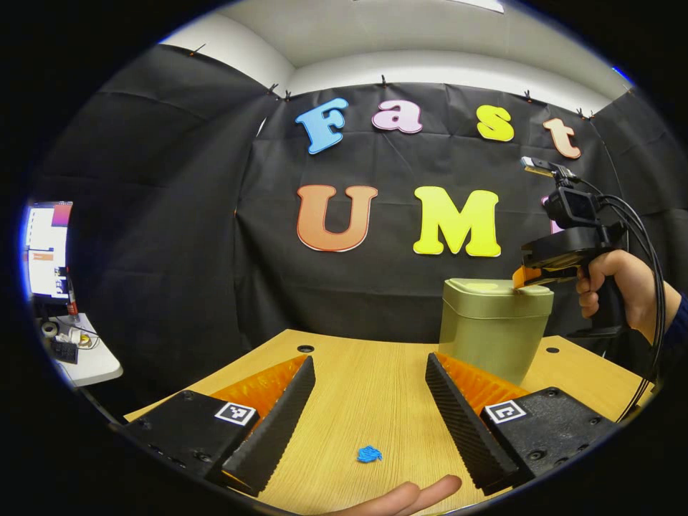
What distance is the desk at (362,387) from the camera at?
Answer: 42.0 cm
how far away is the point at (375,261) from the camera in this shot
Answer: 77.5 cm
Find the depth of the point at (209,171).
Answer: 73.0 cm
